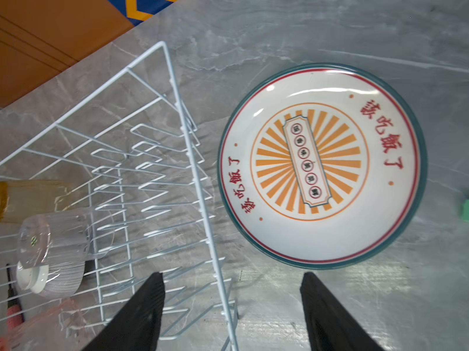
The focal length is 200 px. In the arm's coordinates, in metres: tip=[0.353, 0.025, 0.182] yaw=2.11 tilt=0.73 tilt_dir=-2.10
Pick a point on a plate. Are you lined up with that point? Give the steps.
Plate: at (321, 165)
Where the gripper would land if lowered straight down: (281, 237)
Gap right in the picture ≈ 0.046 m
Gap up in the picture ≈ 0.074 m
Picture right, in the arm's axes = (cos(yaw), sin(yaw)) = (cos(2.11), sin(2.11)) = (-0.513, 0.858)
Picture up, in the arm's axes = (-sin(yaw), cos(yaw)) = (-0.858, -0.513)
Move = gap right × picture right + gap up × picture up = 0.046 × (-0.513, 0.858) + 0.074 × (-0.858, -0.513) = (-0.087, 0.002) m
New position = tip + move = (0.353, 0.025) + (-0.087, 0.002) = (0.266, 0.027) m
Length of the move = √((-0.087)² + 0.002²) = 0.087 m
Lined up (within 0.02 m)? 0.087 ≥ 0.02, so no
